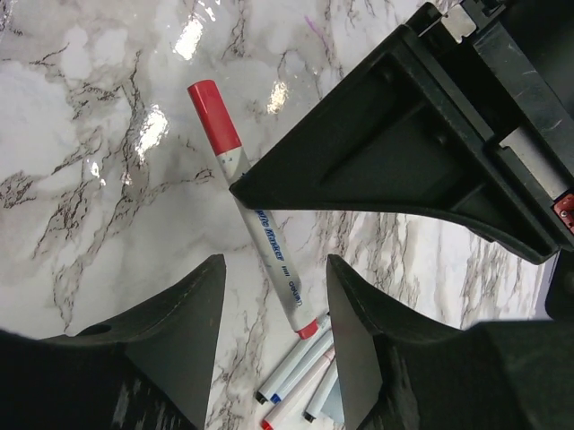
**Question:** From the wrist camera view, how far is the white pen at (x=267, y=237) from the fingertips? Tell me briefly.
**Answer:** The fingertips are 12 mm from the white pen at (x=267, y=237).

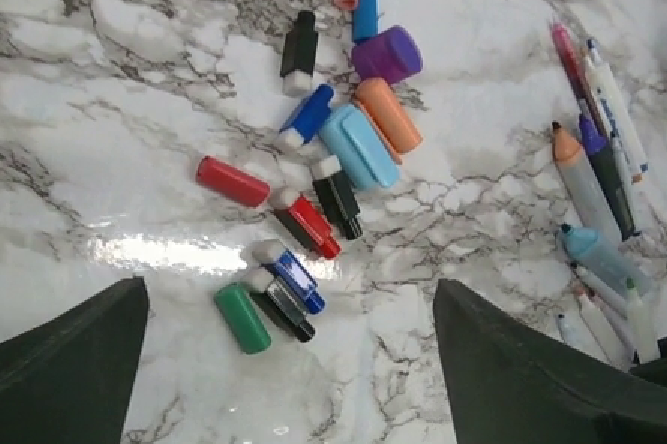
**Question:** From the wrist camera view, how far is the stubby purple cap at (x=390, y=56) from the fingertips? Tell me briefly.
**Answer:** The fingertips are 177 mm from the stubby purple cap at (x=390, y=56).

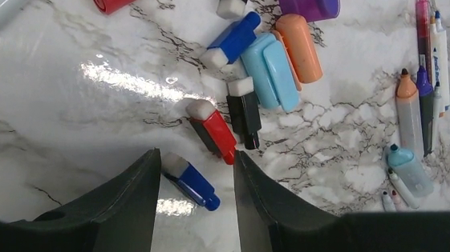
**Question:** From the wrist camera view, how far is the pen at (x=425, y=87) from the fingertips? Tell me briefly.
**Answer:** The fingertips are 269 mm from the pen at (x=425, y=87).

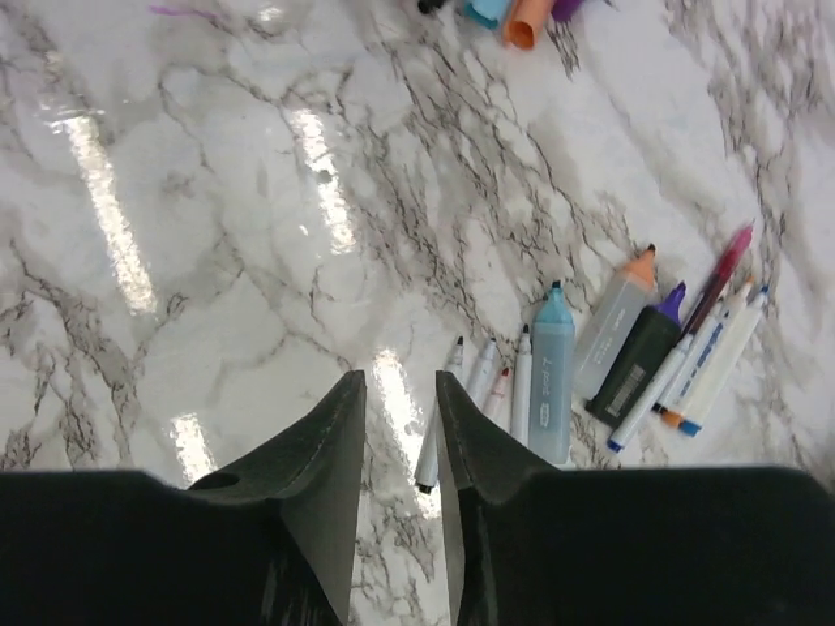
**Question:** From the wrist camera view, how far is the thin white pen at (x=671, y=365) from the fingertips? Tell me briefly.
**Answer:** The fingertips are 220 mm from the thin white pen at (x=671, y=365).

